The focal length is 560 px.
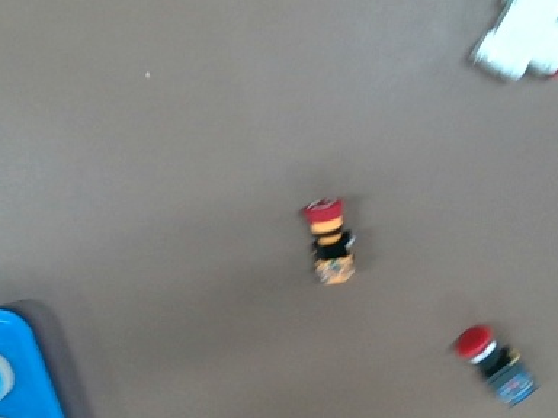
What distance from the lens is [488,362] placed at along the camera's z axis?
1.742ft

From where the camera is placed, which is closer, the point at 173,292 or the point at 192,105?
the point at 192,105

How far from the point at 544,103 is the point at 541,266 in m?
0.153

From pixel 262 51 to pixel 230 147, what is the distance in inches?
3.77

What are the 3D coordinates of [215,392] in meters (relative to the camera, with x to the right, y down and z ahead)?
(-0.069, 0.201, 0.606)

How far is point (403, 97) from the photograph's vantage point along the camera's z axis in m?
0.527

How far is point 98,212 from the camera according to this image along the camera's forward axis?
58.7 centimetres

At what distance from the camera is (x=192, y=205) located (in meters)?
0.573

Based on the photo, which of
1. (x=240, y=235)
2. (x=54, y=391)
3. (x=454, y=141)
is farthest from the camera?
(x=54, y=391)

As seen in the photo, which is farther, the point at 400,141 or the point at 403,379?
the point at 403,379

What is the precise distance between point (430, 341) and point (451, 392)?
0.198 feet

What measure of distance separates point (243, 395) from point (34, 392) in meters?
0.245

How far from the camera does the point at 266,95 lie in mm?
544

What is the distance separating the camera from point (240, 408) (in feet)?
1.988

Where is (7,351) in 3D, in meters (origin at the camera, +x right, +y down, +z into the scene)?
(-0.308, 0.163, 0.629)

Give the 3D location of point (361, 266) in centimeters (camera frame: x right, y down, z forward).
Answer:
(8.2, 5.8, 56.0)

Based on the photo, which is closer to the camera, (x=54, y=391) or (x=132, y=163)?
(x=132, y=163)

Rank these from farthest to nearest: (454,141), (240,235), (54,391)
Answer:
(54,391)
(240,235)
(454,141)

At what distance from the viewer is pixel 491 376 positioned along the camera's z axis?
0.534 metres

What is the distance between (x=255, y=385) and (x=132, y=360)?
5.42 inches

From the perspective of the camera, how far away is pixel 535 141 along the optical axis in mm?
518

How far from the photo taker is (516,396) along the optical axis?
0.533 m

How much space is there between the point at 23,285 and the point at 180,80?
0.286 meters
